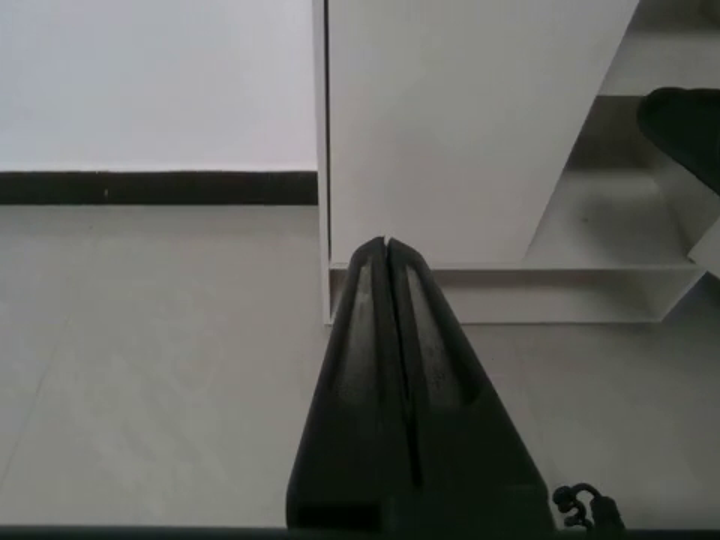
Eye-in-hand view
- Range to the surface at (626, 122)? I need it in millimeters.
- 802 millimeters
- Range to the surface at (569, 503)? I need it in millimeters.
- 605 millimeters
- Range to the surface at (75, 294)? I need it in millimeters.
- 770 millimeters
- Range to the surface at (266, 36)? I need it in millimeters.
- 695 millimeters
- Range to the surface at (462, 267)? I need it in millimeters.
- 667 millimeters
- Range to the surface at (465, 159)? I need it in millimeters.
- 533 millimeters
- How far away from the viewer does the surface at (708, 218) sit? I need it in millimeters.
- 668 millimeters
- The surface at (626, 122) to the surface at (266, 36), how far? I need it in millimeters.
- 587 millimeters
